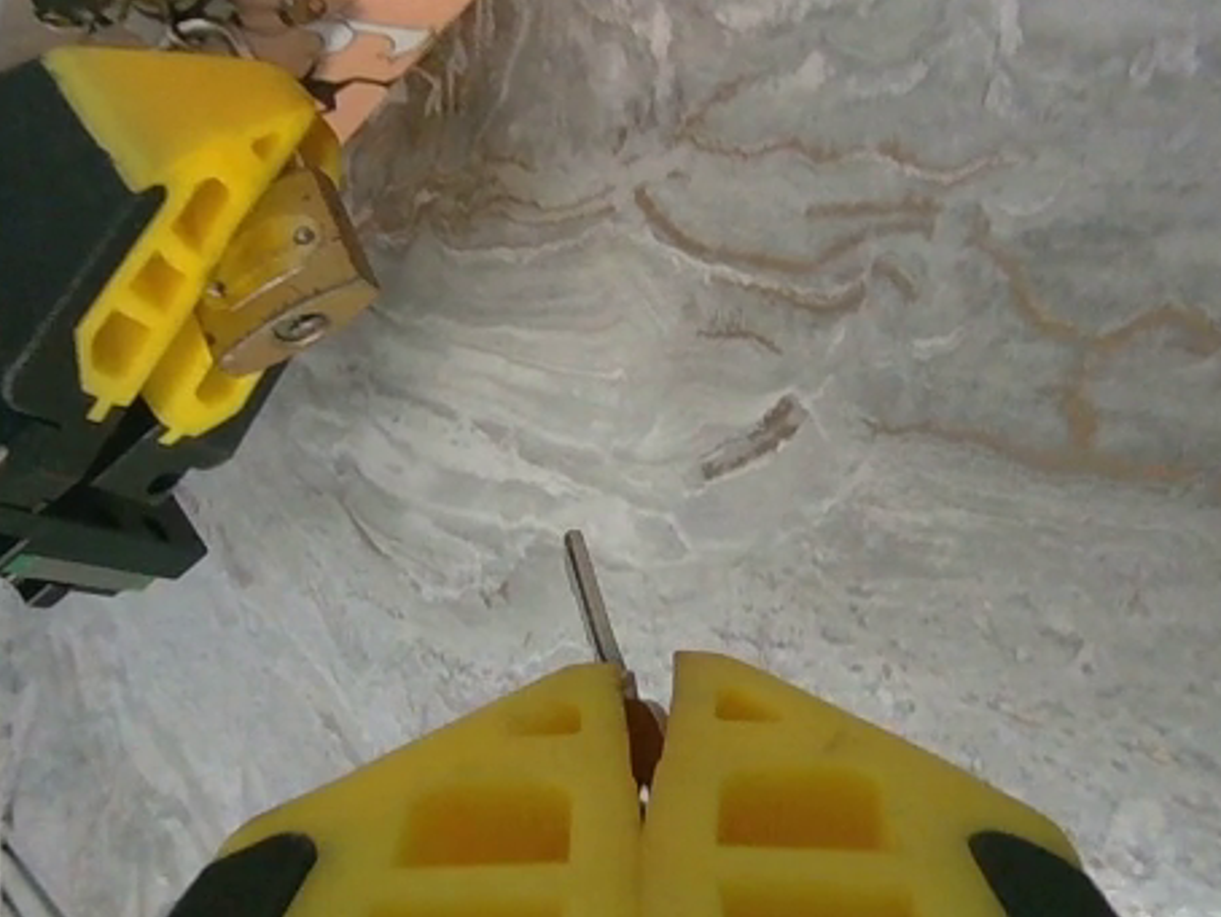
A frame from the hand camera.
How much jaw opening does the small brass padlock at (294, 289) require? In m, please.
0.030 m

